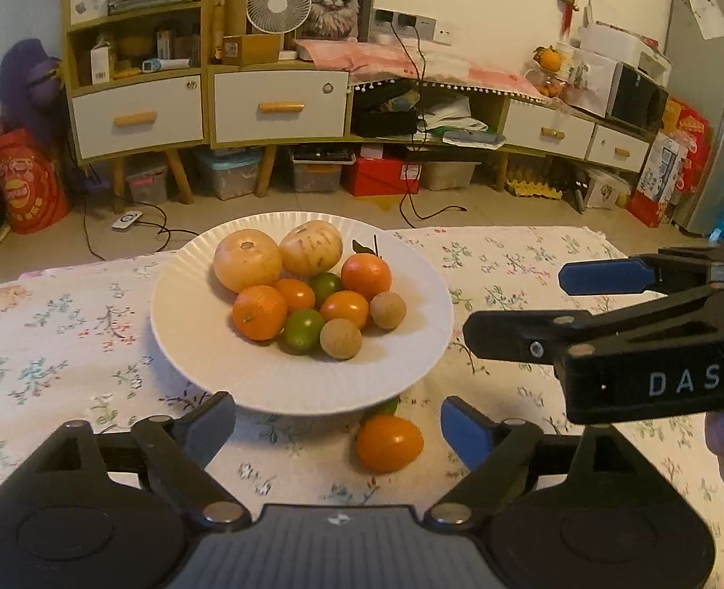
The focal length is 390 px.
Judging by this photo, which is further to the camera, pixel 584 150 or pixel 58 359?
pixel 584 150

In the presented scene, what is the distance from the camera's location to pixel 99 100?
0.74 meters

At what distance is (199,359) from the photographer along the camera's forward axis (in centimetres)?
21.7

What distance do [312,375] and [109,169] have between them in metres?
1.05

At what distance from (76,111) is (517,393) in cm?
113.3

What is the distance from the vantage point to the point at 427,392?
0.851ft

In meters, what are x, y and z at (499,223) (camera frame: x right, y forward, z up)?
(0.449, 1.196, 0.235)

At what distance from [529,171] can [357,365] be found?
148.6cm

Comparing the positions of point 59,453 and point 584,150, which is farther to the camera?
point 584,150

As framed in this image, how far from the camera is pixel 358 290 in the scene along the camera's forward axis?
287 millimetres

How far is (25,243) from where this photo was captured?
84.5 centimetres

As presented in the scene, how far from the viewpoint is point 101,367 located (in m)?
0.23

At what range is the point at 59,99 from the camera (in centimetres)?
73.3

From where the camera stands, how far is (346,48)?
958 mm

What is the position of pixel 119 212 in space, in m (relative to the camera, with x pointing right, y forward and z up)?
(-0.730, 0.986, 0.259)

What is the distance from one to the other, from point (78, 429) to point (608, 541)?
120 mm

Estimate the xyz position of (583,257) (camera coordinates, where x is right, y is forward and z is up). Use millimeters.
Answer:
(292, 448, 51)

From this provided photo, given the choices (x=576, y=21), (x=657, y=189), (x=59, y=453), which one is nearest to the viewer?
(x=59, y=453)

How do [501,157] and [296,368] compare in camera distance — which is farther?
[501,157]

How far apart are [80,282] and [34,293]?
5.4 cm

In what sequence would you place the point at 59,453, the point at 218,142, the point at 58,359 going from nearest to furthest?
the point at 59,453 → the point at 58,359 → the point at 218,142

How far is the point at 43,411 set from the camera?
19.1cm

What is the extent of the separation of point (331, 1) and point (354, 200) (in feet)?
2.25
